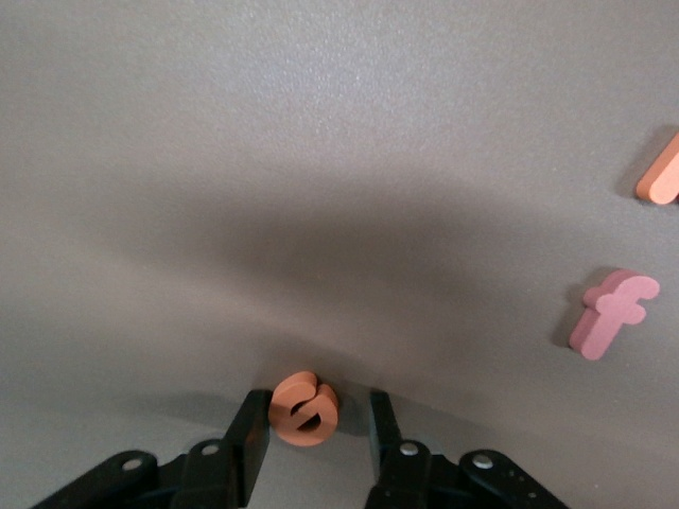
(1) Now determine: the spot at x=326, y=358 or the spot at x=386, y=30, which is farther from the camera?
A) the spot at x=326, y=358
B) the spot at x=386, y=30
Solution: A
(2) Give me the difference in range between the spot at x=140, y=296 and the spot at x=509, y=84, the first being farther.
Solution: 0.8 inches
(3) How far away does the spot at x=402, y=115 sit from the point where this was shot?
A) 2.7 inches
B) 5.0 inches
C) 1.4 inches
D) 9.2 inches
Solution: B
(4) How far is the spot at x=58, y=139 from me, looking through this camera?
A) 2.5 inches
B) 5.1 inches
Solution: B
(5) please estimate depth for the spot at x=348, y=111
A) 2.5 inches
B) 5.0 inches
C) 1.2 inches
Solution: B
(6) Judging from the image, how far is the spot at x=386, y=30 from the spot at x=509, y=84?
A) 0.7 inches
B) 2.4 inches
C) 1.0 inches
D) 1.6 inches
Solution: D
(7) dist the spot at x=402, y=115 to the spot at x=140, y=296?
A) 9.1 inches
B) 2.0 inches
C) 4.2 inches
D) 19.7 inches
Solution: C
(8) How far is the spot at x=58, y=139 located from the spot at x=326, y=358?
A) 2.8 inches
B) 4.5 inches
Solution: B
